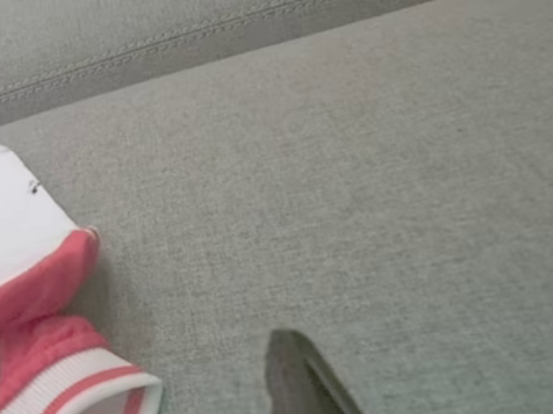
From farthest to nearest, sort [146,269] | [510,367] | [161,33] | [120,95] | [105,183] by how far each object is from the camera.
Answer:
[161,33]
[120,95]
[105,183]
[146,269]
[510,367]

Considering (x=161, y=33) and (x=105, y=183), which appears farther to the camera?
(x=161, y=33)

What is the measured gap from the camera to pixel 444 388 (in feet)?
0.493

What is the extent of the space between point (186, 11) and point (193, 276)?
0.344 m

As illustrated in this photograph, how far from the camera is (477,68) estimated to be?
0.873 feet

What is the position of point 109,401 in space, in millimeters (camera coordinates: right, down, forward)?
(-39, 46, 151)

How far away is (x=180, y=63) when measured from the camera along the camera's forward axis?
490 mm

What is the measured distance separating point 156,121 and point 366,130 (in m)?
0.085

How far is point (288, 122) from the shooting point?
0.840 ft

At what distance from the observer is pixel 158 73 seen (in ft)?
1.608

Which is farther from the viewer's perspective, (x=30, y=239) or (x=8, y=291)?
(x=30, y=239)

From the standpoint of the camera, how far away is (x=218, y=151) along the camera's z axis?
246 mm

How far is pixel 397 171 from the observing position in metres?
0.218

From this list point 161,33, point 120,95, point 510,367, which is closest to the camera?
point 510,367

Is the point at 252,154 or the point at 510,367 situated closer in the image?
the point at 510,367

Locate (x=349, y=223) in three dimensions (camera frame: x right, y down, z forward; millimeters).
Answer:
(20, 5, 199)

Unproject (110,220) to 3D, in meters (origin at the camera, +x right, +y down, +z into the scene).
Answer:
(-0.054, 0.004, 0.217)

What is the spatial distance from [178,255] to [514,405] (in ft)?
0.314

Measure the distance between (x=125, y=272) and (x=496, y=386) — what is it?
10.1 centimetres

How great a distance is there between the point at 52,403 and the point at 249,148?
0.129m

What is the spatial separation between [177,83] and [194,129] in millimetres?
54

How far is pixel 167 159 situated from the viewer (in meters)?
0.246

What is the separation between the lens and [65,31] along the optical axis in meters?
0.495
